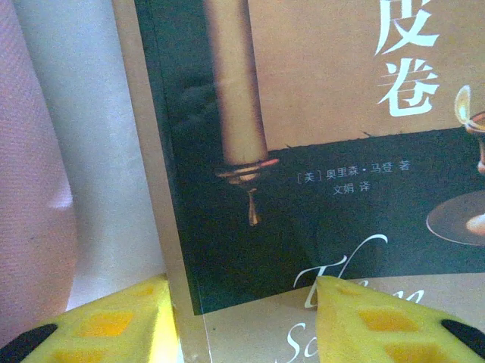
Do you need to move left to be aligned with the book @ x=341, y=189? Return JSON.
Answer:
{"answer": false}
in gripper-cam coordinates, is the book @ x=341, y=189 an up move or a down move? Return JSON.
Answer:
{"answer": "up"}
